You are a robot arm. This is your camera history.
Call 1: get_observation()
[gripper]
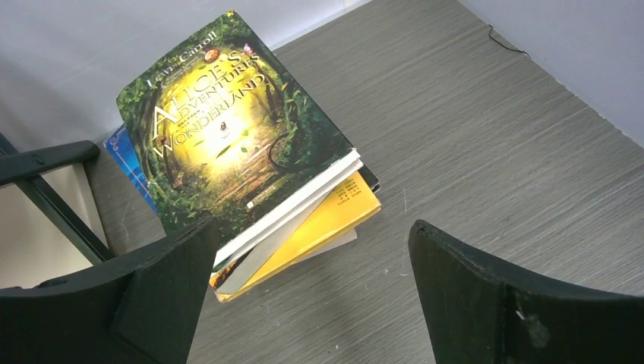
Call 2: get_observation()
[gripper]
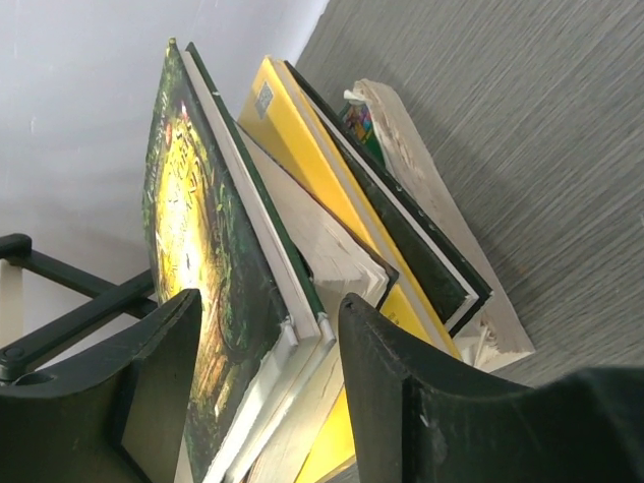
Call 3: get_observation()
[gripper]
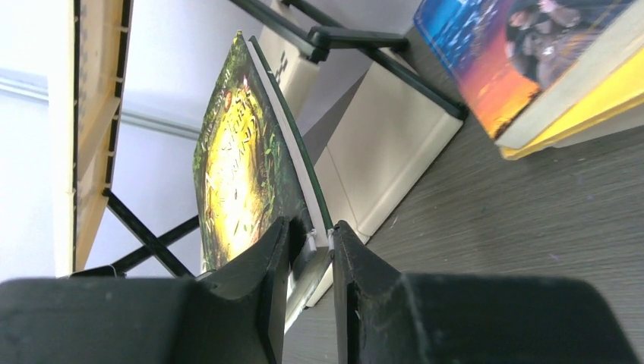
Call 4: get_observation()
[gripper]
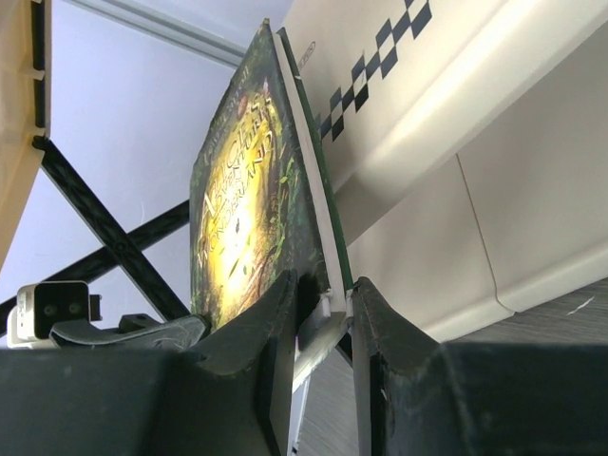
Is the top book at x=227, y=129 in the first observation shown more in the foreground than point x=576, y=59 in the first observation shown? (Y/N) Y
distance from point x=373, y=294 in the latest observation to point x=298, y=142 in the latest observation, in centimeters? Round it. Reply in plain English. About 8 cm.
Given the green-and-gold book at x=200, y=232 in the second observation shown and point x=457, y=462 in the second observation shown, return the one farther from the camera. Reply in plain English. The green-and-gold book at x=200, y=232 in the second observation shown, by depth.
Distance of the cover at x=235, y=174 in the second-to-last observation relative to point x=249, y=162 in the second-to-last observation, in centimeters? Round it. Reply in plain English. My estimate is 3 cm.
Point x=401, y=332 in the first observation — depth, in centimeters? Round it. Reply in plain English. Close to 31 cm.
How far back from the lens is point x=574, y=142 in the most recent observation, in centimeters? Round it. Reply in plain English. The camera is 31 cm from point x=574, y=142 in the most recent observation.
